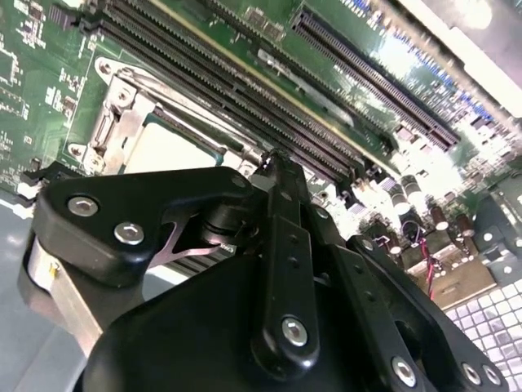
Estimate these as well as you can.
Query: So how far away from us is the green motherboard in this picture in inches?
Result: 6 inches
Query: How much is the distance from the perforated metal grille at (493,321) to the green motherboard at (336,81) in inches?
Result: 5 inches
